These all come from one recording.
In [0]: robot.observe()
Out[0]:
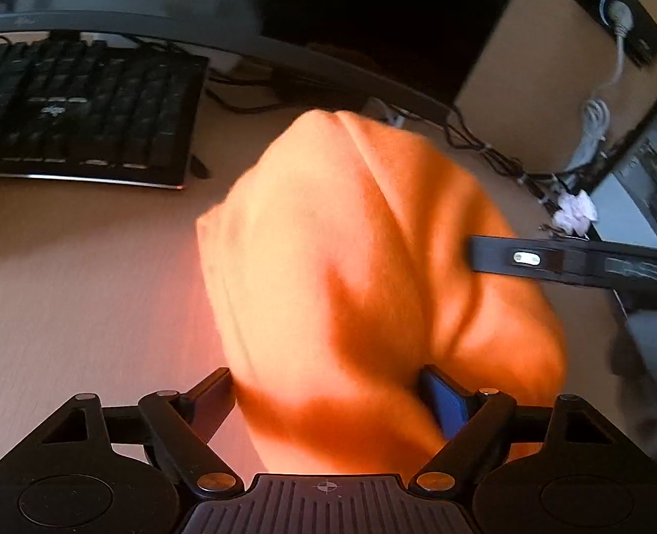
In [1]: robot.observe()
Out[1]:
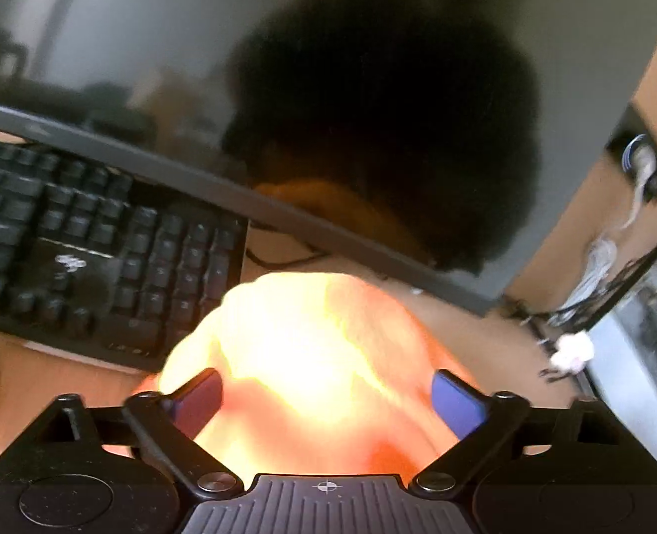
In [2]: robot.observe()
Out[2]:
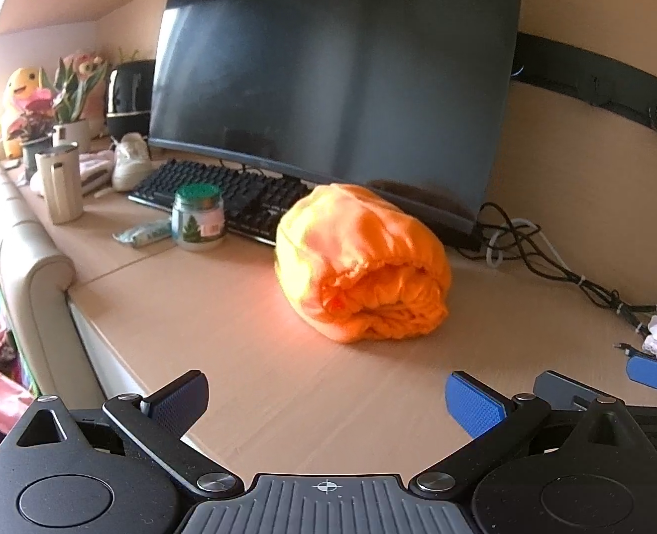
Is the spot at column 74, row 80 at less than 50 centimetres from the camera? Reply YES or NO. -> NO
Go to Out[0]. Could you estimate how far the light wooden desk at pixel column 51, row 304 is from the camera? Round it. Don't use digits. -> Fifteen centimetres
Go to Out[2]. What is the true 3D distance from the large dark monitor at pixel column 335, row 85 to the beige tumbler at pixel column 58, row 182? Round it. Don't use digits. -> Forty-eight centimetres
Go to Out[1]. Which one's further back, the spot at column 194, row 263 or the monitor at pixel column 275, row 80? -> The spot at column 194, row 263
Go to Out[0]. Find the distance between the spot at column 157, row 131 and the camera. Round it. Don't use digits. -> Twenty-two centimetres
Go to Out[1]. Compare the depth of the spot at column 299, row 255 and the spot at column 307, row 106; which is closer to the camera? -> The spot at column 307, row 106
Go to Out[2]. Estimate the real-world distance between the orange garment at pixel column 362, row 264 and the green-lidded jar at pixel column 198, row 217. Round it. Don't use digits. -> Twenty-five centimetres
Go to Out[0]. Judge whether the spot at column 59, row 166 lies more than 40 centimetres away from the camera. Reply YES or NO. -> NO
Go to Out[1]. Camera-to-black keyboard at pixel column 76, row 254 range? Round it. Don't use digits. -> Nineteen centimetres
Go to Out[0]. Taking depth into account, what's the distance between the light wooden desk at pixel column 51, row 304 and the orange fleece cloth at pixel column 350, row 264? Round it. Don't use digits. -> Fifteen centimetres
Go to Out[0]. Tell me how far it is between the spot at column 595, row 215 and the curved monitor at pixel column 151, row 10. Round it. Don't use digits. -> Fifty-nine centimetres
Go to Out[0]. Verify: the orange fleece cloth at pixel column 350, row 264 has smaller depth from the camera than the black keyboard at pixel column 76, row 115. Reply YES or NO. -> YES
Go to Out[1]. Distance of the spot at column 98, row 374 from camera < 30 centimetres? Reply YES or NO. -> YES
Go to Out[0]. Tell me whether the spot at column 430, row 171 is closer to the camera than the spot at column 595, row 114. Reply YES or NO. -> YES
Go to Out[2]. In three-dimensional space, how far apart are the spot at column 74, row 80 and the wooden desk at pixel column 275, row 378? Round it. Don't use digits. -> One hundred twenty-five centimetres
